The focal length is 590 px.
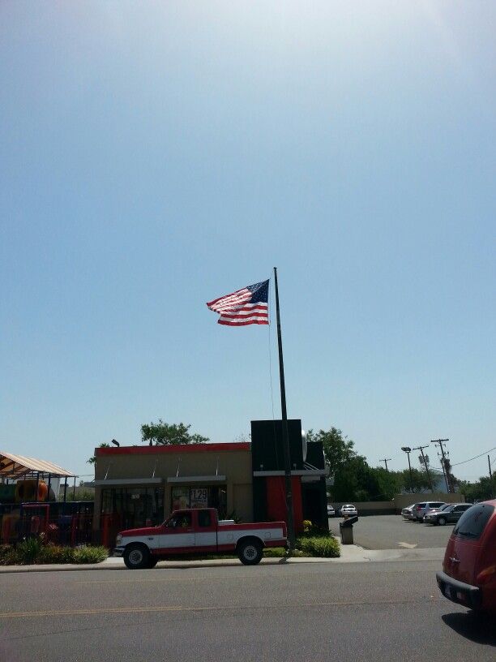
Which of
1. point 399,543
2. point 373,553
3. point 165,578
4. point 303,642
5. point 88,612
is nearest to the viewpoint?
point 303,642

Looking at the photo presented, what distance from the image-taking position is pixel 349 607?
375 inches

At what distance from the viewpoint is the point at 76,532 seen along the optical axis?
77.1ft

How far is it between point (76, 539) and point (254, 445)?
8832 mm

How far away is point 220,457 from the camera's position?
27.8m

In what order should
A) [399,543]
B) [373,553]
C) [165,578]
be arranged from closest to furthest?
[165,578] < [373,553] < [399,543]

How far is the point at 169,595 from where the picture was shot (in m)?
11.1

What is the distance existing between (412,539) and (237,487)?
28.7ft

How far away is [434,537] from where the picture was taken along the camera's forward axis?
28.4 meters

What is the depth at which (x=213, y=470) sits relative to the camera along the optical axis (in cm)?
2747

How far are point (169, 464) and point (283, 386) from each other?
8.61m

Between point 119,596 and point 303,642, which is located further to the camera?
point 119,596

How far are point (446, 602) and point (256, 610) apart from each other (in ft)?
10.4

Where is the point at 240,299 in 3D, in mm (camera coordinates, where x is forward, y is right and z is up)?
(21188, -277, 1124)

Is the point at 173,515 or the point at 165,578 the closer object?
the point at 165,578

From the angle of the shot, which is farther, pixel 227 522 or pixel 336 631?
pixel 227 522

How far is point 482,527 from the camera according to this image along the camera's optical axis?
8.20m

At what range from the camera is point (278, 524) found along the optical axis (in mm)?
17922

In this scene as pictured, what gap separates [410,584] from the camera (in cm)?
1184

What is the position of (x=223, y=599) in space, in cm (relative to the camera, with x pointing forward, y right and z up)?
(1052, -44, -481)

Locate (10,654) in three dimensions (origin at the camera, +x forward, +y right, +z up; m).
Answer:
(7.26, -2.94, -3.99)

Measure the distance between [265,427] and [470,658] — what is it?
2155 centimetres

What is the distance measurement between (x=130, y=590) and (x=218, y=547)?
581 cm
